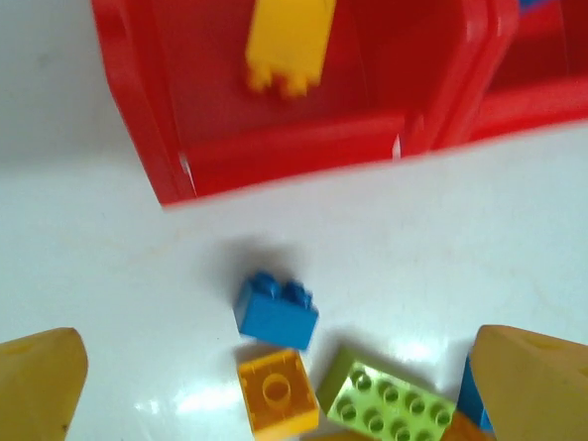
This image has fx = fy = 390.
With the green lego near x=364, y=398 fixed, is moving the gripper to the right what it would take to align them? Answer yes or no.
Yes
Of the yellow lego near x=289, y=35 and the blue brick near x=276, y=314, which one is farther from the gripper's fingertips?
The yellow lego
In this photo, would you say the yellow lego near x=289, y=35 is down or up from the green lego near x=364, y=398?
Up
